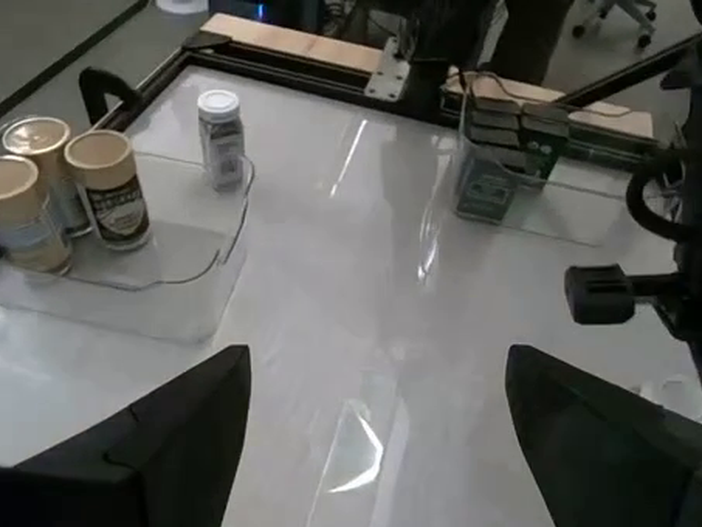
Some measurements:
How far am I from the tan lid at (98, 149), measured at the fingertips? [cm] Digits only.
44.6
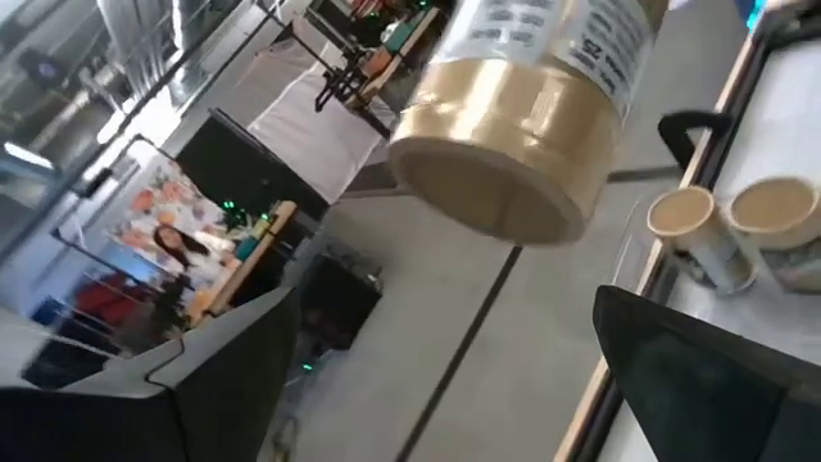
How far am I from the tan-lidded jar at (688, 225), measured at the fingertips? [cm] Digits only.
36.1
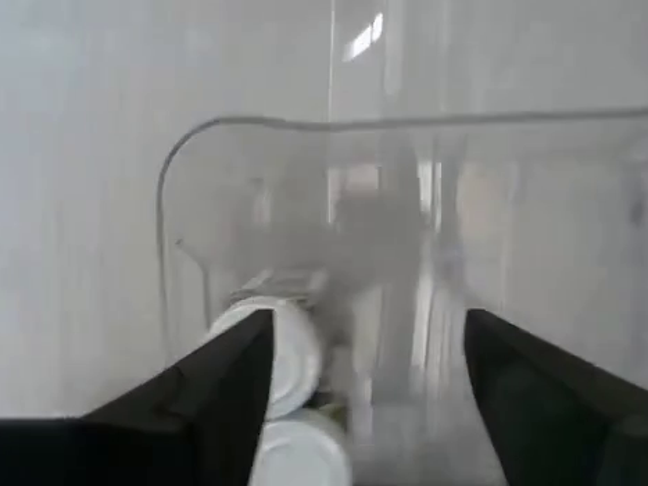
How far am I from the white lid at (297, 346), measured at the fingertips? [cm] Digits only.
7.3
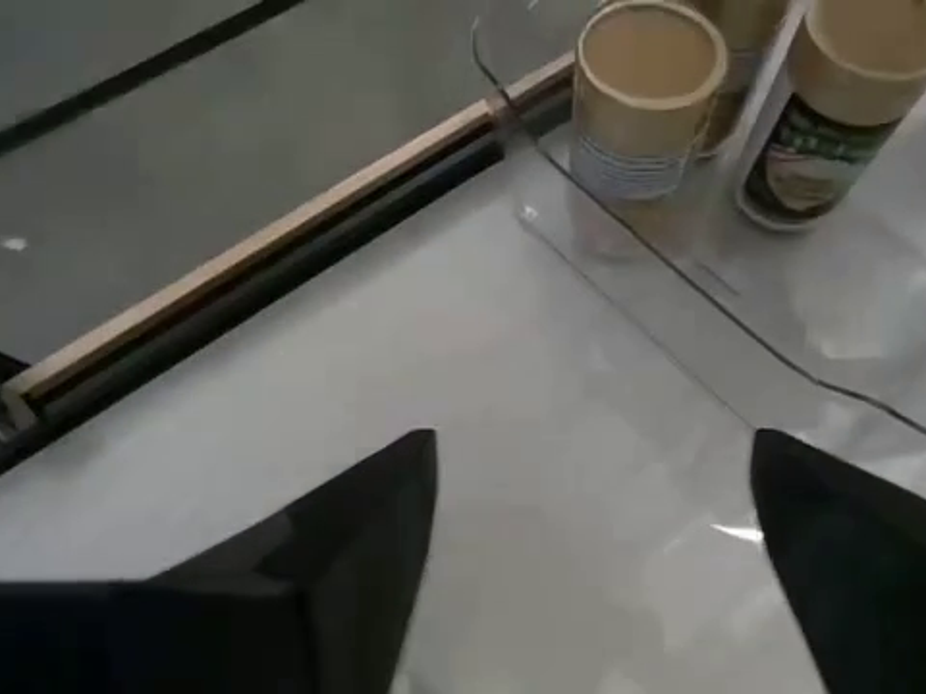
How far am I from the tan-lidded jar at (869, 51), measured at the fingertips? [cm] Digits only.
22.8
